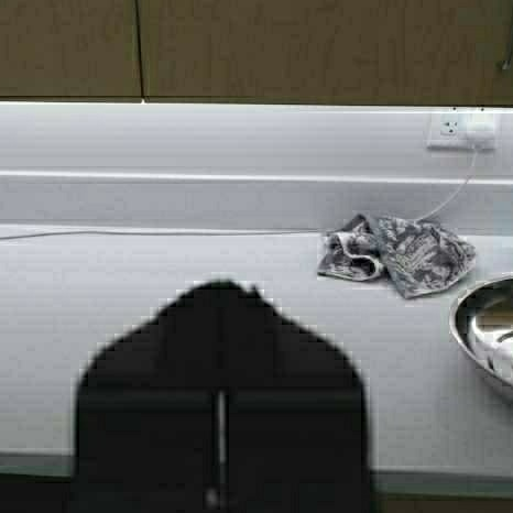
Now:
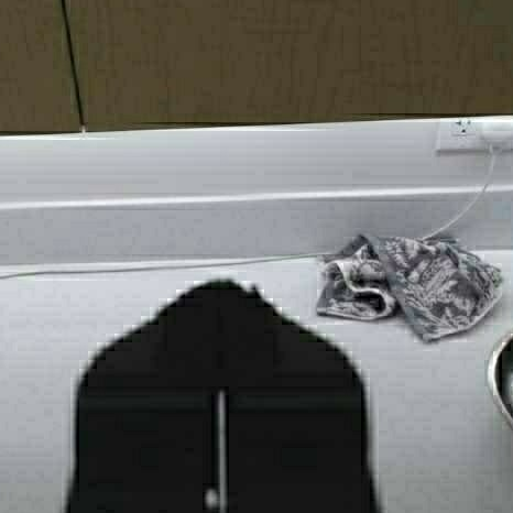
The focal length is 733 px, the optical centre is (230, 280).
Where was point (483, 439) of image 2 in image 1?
[444, 369]
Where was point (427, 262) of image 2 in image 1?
[413, 237]
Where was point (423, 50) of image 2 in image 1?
[408, 52]
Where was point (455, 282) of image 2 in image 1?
[434, 253]
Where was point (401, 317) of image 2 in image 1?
[387, 278]
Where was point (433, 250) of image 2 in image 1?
[419, 228]
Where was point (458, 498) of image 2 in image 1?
[419, 406]
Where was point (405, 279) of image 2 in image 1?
[394, 250]
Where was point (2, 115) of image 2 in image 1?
[82, 85]
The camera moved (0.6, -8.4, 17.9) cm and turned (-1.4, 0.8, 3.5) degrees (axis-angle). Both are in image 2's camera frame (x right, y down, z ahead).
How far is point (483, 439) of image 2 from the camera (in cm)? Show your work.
Match in image 1: (444, 369)
Lens distortion: small
With the camera's turn undone = (444, 369) rotated by (1.4, -0.8, -3.5) degrees = (437, 338)
Disparity in y = 338 - 439 = -101 px
Pixels from centre = 338 - 280 = 58 px
Depth = (focal length * move down - pixels from centre * move ahead) / disparity = (733 * (-8.4) - 58 * 17.9) / (-101) = (-6157.2 - 1038.2) / (-101) = -7195.4 / (-101) = 71.2 cm
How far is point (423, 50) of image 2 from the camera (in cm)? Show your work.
Match in image 1: (408, 52)
Lens distortion: small
With the camera's turn undone = (408, 52) rotated by (1.4, -0.8, -3.5) degrees = (384, 23)
Disparity in x = 384 - 423 = -39 px
Pixels from centre = 384 - 230 = 154 px
Depth = (focal length * move right - pixels from centre * move ahead) / disparity = (733 * 0.6 - 154 * 17.9) / (-39) = (439.8 - 2756.6) / (-39) = -2316.8 / (-39) = 59.4 cm
